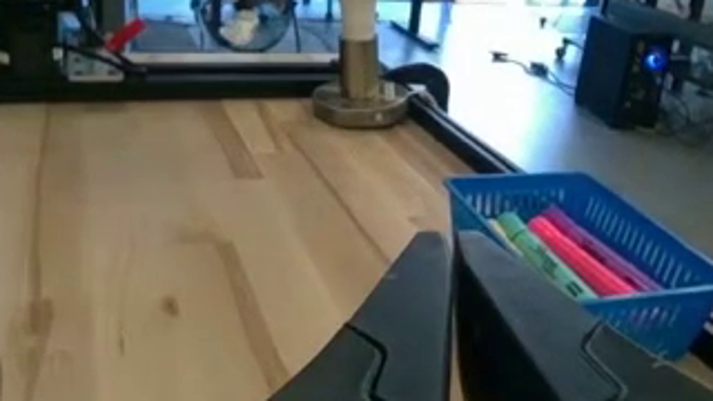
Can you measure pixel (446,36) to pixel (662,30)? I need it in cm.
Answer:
161.2
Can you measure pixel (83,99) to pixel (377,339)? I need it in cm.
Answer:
70.1
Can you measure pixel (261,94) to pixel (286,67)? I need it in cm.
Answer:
6.6
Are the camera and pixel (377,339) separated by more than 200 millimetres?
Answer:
no
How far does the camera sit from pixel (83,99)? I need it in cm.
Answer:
71.1
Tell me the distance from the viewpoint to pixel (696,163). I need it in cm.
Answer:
306.8
